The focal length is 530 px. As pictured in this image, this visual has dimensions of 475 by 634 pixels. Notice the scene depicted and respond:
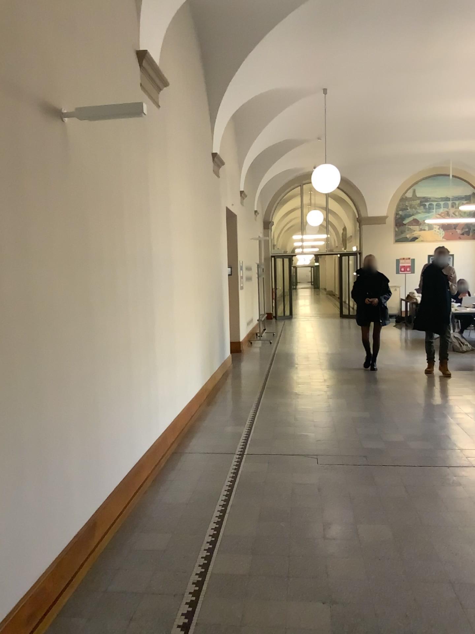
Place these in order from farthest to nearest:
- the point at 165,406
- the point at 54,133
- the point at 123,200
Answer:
the point at 165,406 > the point at 123,200 > the point at 54,133

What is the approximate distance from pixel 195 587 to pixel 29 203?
1.99 m

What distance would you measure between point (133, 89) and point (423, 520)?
3499 mm

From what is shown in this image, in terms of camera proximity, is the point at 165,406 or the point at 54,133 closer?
the point at 54,133

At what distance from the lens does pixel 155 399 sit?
441cm

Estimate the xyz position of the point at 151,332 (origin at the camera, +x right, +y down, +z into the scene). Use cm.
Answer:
(-69, 18, 425)

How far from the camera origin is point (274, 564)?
278 centimetres

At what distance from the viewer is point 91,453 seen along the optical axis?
9.73 ft

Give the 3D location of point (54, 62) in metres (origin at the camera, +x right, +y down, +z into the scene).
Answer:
(-0.90, -1.22, 2.60)

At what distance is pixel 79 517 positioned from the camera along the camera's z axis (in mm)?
2781

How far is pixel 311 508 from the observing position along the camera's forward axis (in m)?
3.43

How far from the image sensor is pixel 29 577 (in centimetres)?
229

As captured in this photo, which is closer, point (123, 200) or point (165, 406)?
point (123, 200)

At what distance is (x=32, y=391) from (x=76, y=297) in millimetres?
648

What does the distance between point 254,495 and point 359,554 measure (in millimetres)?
965

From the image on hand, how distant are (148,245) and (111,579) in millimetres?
2421

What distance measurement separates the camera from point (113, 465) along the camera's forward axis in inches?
132

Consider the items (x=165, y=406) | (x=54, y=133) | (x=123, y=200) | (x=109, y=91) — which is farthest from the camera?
(x=165, y=406)

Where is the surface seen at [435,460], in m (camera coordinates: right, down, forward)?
(1.58, 1.19, 4.17)

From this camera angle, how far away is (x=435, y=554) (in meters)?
2.84

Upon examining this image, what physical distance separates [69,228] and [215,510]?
2009 mm

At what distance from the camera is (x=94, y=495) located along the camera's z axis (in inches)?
118
